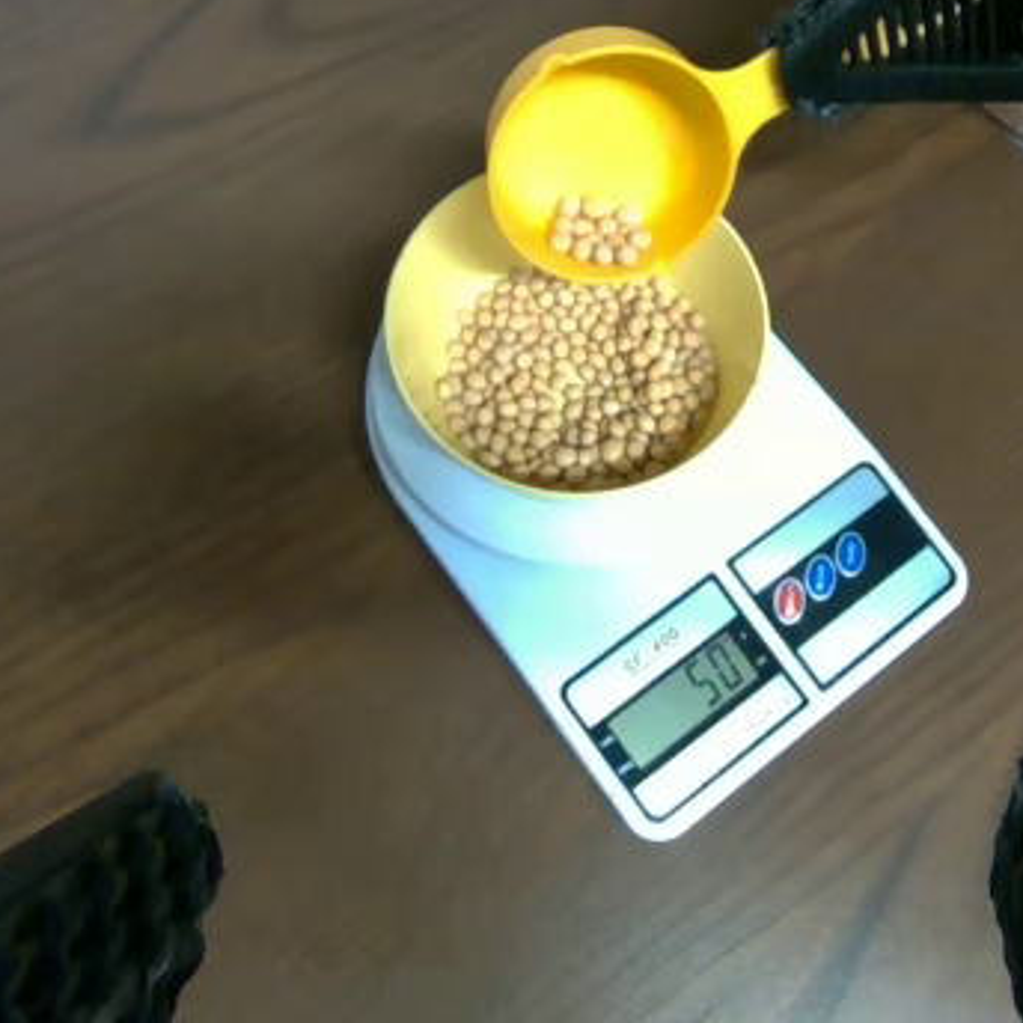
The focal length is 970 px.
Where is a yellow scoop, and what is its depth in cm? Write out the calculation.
Position in the image: (620, 129)
Edge pixels: (490, 137), (734, 174)
Apparent size = √((734 - 490)² + (174 - 137)²) = 247 px
Real size ≈ 6.3 cm
Depth = focal length · real size / apparent size = 970 · 6.3 / 247 = 24.7 cm
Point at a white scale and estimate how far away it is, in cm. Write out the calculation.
Position in the image: (700, 608)
Edge pixels: (485, 622), (804, 372)
Apparent size = √((804 - 485)² + (622 - 372)²) = 405 px
Real size ≈ 15.0 cm
Depth = focal length · real size / apparent size = 970 · 15.0 / 405 = 35.9 cm
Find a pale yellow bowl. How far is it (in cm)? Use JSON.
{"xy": [456, 260], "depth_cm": 32.7}
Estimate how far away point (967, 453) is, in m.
0.39
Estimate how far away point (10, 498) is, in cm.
35.6
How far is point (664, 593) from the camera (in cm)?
33.6
